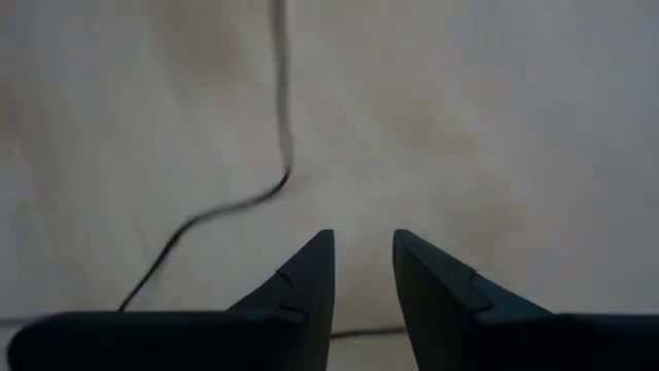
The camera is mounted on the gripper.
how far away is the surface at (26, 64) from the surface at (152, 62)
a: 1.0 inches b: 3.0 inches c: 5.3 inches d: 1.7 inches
b
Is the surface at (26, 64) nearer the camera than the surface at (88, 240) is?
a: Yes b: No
b
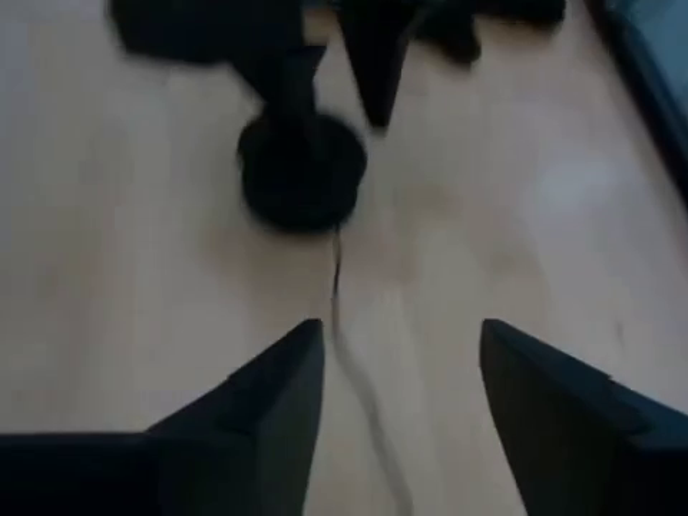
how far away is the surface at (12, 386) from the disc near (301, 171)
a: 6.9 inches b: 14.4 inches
a
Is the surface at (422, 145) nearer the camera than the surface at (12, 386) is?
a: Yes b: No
b
